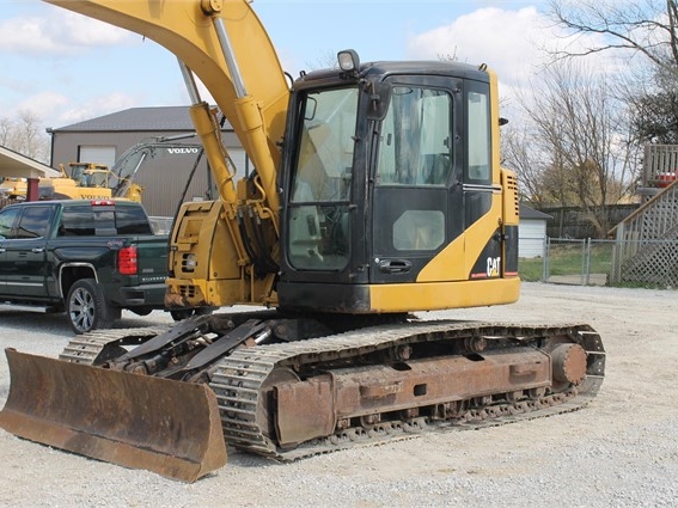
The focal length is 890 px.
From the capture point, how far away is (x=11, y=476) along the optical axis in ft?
18.4

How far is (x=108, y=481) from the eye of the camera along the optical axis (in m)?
5.48

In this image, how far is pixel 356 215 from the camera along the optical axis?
6.51m

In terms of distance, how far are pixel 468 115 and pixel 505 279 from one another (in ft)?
4.75

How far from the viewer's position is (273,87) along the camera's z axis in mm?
7117

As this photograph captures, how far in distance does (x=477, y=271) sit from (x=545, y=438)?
141 centimetres

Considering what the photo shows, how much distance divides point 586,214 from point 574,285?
627 inches

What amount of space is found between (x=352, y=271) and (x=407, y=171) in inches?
35.1

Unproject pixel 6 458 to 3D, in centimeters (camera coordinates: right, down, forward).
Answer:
(-225, 138, 605)

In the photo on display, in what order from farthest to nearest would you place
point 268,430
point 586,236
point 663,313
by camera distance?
point 586,236, point 663,313, point 268,430

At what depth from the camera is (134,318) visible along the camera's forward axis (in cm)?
1426

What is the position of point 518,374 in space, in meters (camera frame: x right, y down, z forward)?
(1.56, 1.05, 7.74)

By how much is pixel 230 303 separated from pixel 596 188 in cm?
3370

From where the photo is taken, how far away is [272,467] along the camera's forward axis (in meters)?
5.84

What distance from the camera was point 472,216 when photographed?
23.4 feet

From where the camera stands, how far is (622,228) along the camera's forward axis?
22265mm

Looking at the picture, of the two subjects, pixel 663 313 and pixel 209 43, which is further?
pixel 663 313

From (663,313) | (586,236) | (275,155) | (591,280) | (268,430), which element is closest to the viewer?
(268,430)

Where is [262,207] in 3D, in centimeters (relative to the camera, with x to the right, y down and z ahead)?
(-61, -37, 709)

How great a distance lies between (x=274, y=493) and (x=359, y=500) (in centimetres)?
52

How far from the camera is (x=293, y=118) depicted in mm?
6978

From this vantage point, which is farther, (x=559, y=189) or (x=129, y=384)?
(x=559, y=189)

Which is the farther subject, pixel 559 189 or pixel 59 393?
pixel 559 189
